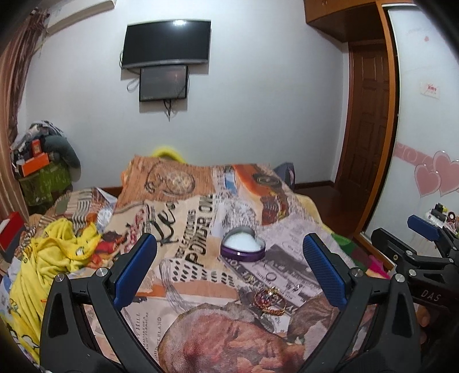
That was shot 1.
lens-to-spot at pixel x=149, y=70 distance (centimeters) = 106.9
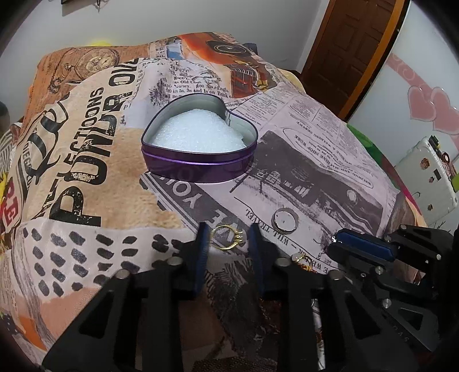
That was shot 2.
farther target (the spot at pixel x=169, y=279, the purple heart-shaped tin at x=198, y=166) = purple heart-shaped tin at x=198, y=166
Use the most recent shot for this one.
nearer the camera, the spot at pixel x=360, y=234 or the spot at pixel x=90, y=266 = spot at pixel x=90, y=266
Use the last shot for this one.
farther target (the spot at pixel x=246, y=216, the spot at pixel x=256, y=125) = spot at pixel x=256, y=125
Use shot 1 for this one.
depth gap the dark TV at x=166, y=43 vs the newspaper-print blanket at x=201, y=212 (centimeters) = 50.5
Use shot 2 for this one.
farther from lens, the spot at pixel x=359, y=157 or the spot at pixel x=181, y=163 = spot at pixel x=359, y=157
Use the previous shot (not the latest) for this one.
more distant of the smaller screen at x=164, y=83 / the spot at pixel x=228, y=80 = spot at pixel x=228, y=80
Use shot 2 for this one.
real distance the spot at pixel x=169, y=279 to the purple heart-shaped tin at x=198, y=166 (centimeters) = 8.9
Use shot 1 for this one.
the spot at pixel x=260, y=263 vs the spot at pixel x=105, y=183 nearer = spot at pixel x=260, y=263
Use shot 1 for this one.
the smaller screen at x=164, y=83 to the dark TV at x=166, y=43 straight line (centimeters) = 36.9
